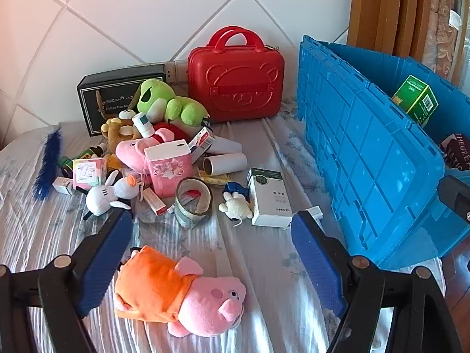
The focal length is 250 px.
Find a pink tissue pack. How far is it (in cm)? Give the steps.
Pixel: (171, 168)
Opposite edges: (164, 143), (177, 185)
Apparent size = sqrt((177 - 164)^2 + (185 - 143)^2) = 44 px
Actual size ≈ 8.9 cm
Distance from the camera = focal length * actual size / apparent size = 250 * 8.9 / 44 = 50.6 cm
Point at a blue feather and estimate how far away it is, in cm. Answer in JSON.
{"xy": [49, 164], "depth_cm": 58.0}
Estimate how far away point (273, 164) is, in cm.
61.0
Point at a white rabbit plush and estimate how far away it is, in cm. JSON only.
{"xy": [107, 194], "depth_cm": 45.7}
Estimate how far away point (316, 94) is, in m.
0.53
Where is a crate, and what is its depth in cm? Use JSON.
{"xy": [369, 155], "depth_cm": 29.1}
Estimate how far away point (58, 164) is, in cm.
57.9
